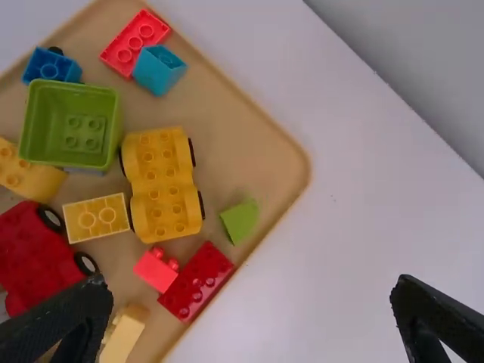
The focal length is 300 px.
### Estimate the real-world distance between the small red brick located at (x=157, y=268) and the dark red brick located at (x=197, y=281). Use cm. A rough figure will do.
4cm

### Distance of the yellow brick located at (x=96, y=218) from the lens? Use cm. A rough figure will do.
24cm

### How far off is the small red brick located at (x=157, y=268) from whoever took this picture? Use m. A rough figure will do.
0.24m

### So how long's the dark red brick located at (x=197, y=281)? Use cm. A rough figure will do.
6cm

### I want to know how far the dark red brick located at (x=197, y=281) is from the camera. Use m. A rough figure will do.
0.25m

